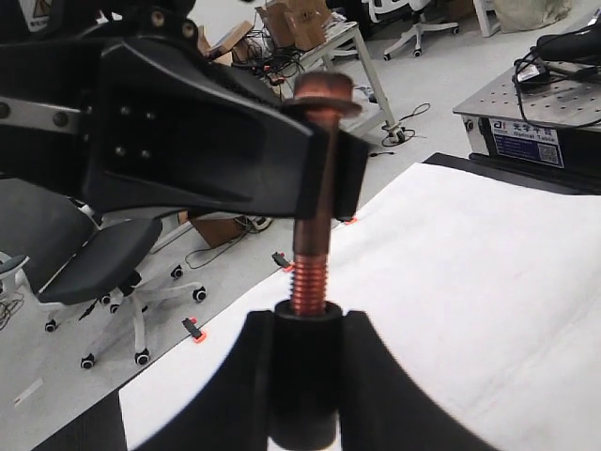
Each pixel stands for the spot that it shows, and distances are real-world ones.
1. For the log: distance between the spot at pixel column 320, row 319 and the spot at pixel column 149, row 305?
Around 2.48m.
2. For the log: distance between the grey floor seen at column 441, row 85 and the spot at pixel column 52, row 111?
Around 3.11m.
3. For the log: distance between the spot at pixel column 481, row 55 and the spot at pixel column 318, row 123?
Around 3.32m.
